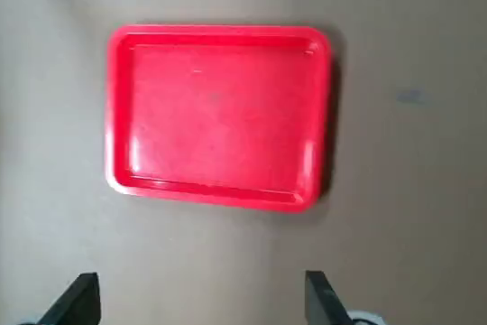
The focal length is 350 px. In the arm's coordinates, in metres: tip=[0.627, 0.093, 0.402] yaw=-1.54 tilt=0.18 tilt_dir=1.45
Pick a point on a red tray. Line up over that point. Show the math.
Red tray: at (218, 115)
Spot straight below the gripper: (265, 165)
Offset right in the image ≈ -0.073 m
Offset up in the image ≈ 0.078 m
Image right, in the arm's axes = (cos(yaw), sin(yaw)) = (cos(-1.54), sin(-1.54)) = (0.031, -1.000)
Image up, in the arm's axes = (-sin(yaw), cos(yaw)) = (1.000, 0.031)
Move = offset right · image right + offset up · image up = -0.073 · (0.031, -1.000) + 0.078 · (1.000, 0.031) = (0.076, 0.075) m
Goal = tip + move = (0.627, 0.093) + (0.076, 0.075) = (0.703, 0.168) m
Distance to move = √(0.076² + 0.075²) = 0.107 m
Lined up before the move (within 0.02 m)? 0.107 ≥ 0.02, so no
